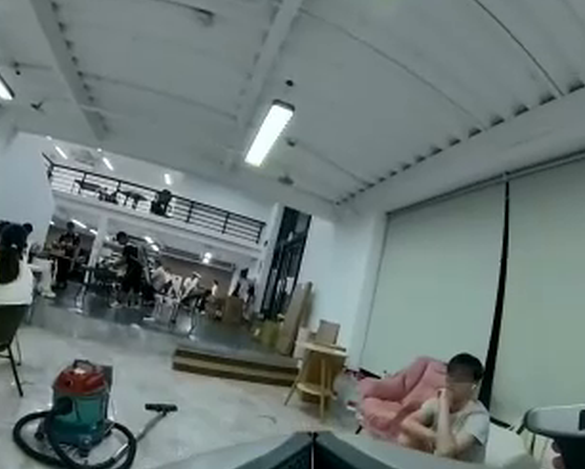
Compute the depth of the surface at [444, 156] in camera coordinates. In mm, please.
2703
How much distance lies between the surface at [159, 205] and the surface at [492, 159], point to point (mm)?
5231
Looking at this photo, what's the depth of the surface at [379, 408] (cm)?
182.4
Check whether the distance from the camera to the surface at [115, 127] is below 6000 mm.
Yes.
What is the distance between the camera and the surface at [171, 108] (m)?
3.078
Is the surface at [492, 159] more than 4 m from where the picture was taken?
No.
